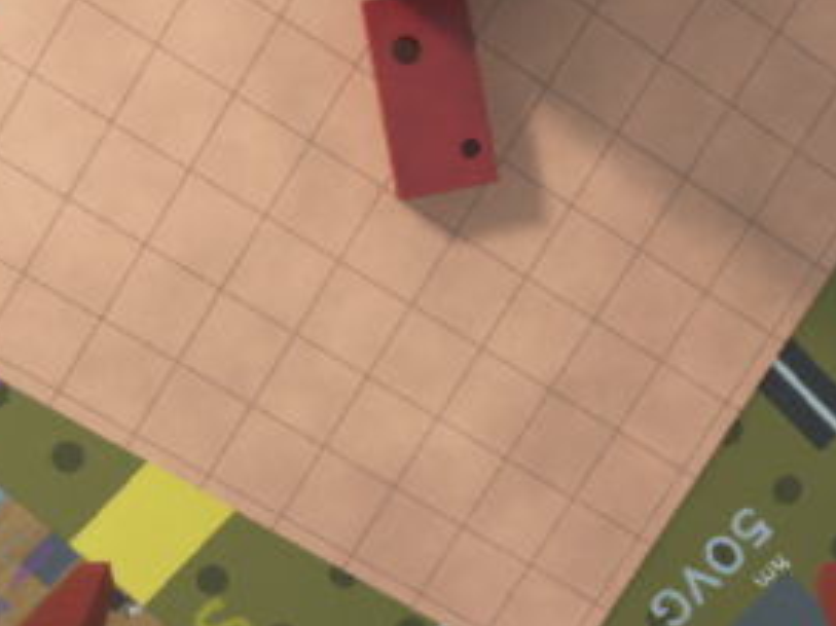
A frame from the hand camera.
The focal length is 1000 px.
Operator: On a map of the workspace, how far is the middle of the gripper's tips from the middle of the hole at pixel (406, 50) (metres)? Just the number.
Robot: 0.120
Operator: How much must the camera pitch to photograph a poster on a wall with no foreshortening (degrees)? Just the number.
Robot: 81
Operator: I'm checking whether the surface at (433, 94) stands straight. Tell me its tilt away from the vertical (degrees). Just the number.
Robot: 90
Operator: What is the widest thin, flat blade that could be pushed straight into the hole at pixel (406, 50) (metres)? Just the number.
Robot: 0.013
